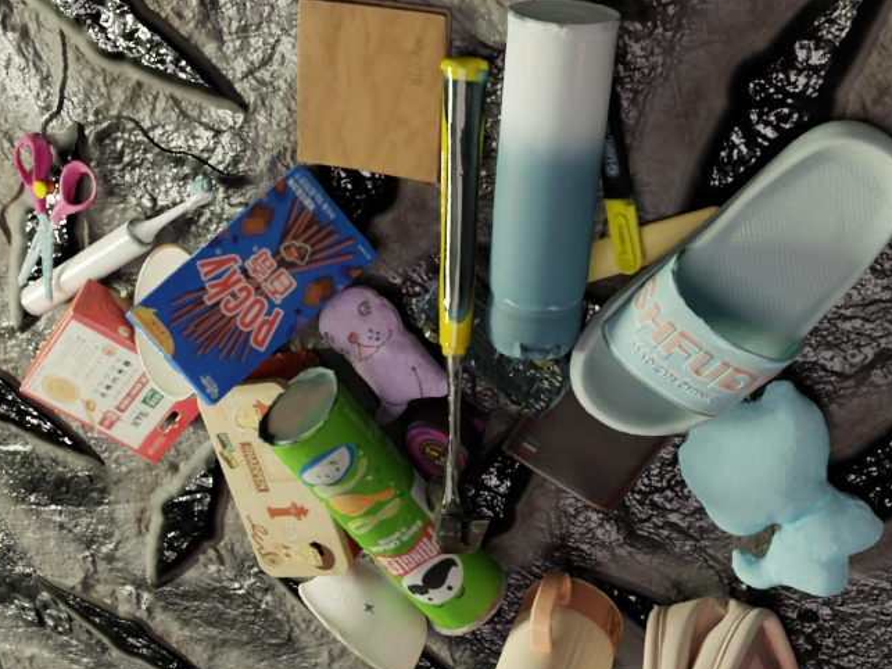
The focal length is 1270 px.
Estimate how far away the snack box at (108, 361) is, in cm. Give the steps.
Edge pixels: (54, 326), (196, 418)
True span parallel to the image plane ≈ 13.5 cm
Span in pixels = √((196 − 54)² + (418 − 326)²) = 169 px
Depth = focal length × true span ÷ span in pixels = 1270 × 13.5 ÷ 169 = 101.4 cm
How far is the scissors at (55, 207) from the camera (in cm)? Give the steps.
Edge pixels: (43, 136), (49, 302)
True span parallel to the image plane ≈ 12.7 cm
Span in pixels = √((49 − 43)² + (302 − 136)²) = 166 px
Depth = focal length × true span ÷ span in pixels = 1270 × 12.7 ÷ 166 = 97.2 cm
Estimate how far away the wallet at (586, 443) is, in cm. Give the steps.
Edge pixels: (524, 417), (635, 482)
True span parallel to the image plane ≈ 9.0 cm
Span in pixels = √((635 − 524)² + (482 − 417)²) = 129 px
Depth = focal length × true span ÷ span in pixels = 1270 × 9.0 ÷ 129 = 88.6 cm
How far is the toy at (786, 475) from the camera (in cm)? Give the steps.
Edge pixels: (732, 407), (835, 595)
True span parallel to the image plane ≈ 14.3 cm
Span in pixels = √((835 − 732)² + (595 − 407)²) = 214 px
Depth = focal length × true span ÷ span in pixels = 1270 × 14.3 ÷ 214 = 84.9 cm
